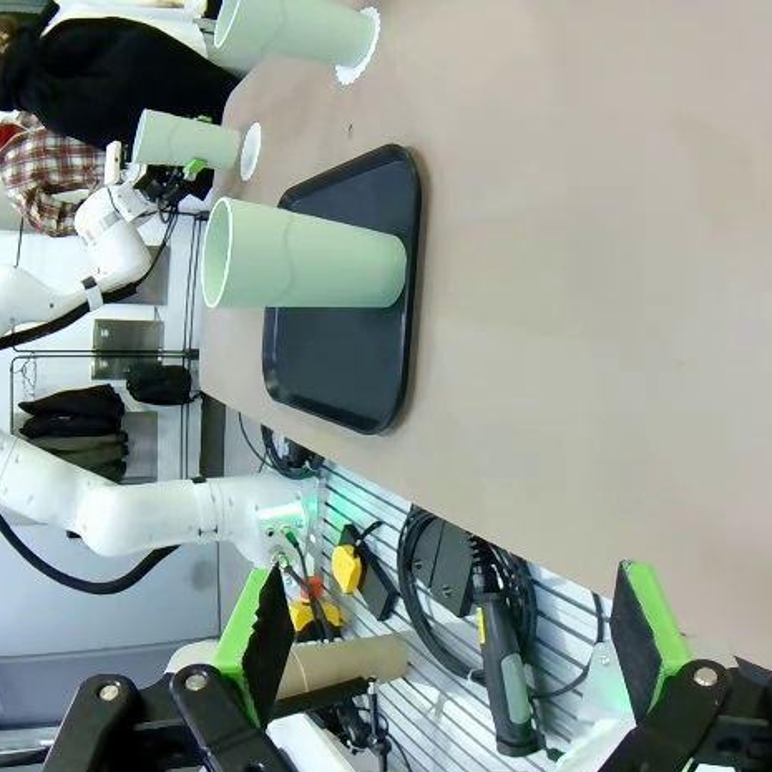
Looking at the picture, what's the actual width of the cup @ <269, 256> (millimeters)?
73mm
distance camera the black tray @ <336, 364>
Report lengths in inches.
24.2in
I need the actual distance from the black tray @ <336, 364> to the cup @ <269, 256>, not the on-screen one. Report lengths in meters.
0.204m
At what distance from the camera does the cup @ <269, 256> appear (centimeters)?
42.1cm
